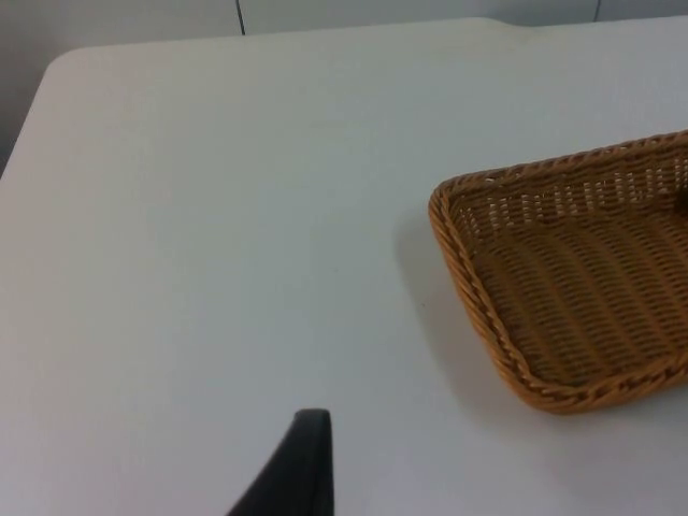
Who's closer to the camera, the basket at (570, 291) or the surface at (332, 135)?
Answer: basket at (570, 291)
Is the surface at (16, 288) more distant from the camera than 1 meter? Write 1 for yes and 0 for no.
Answer: 0
With the surface at (628, 428) as zero, what's the depth of the surface at (58, 72)? Measure in metres. Leave out the unit.
Answer: 0.317
Need depth of the surface at (216, 456) from the camera. Measure in metres. Leave out the unit.
Answer: 0.431
Straight-line distance, the surface at (216, 456) to the basket at (570, 291)? Measure in metres. Leave out the unit.
Answer: 0.277
